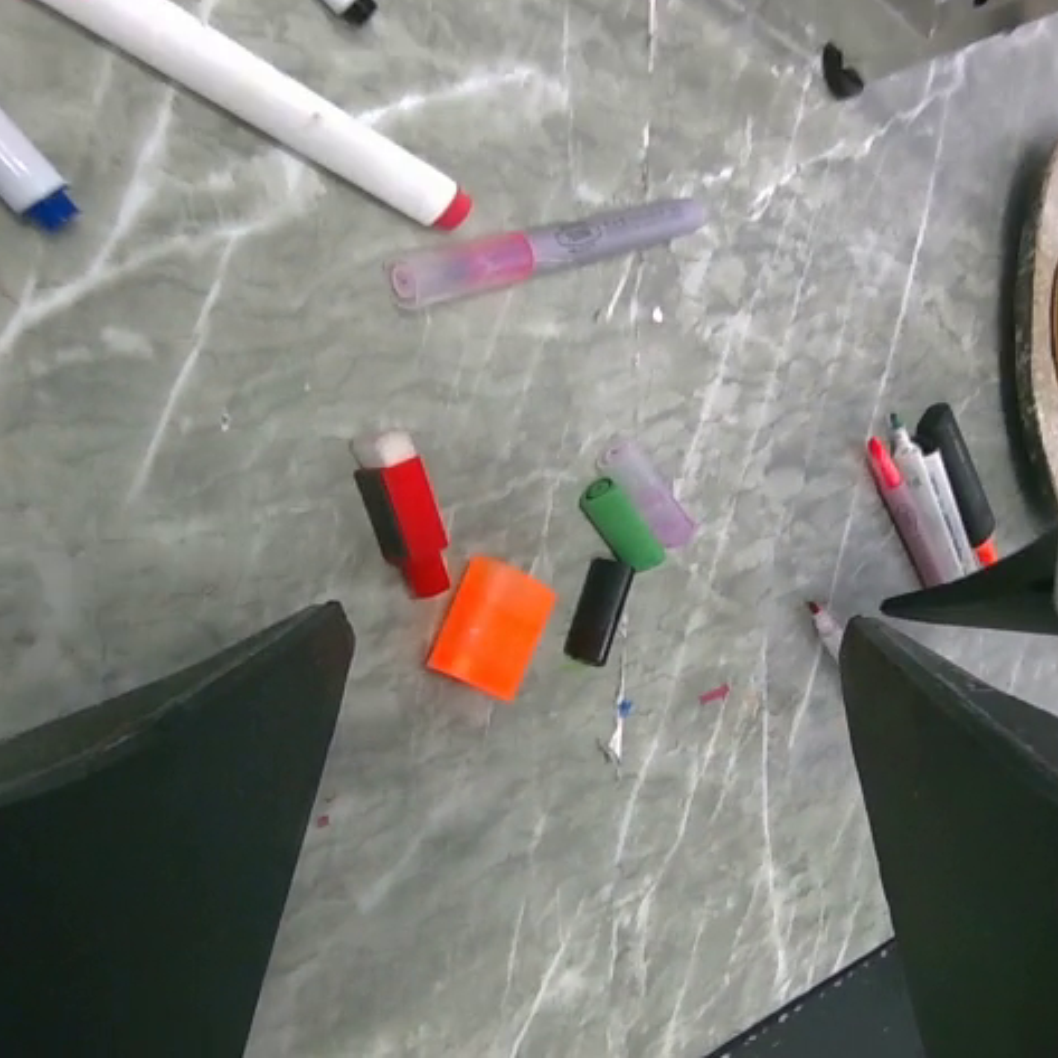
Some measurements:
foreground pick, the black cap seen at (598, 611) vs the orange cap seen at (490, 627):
the orange cap
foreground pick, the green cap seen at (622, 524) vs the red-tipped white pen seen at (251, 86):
the red-tipped white pen
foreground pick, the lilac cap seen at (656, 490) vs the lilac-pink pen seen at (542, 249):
the lilac-pink pen
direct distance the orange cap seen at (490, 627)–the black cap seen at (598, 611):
4.4 centimeters
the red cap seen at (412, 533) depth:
20.3 centimeters
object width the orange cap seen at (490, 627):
2.5 centimeters
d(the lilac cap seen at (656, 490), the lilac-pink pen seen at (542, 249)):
7.9 centimeters
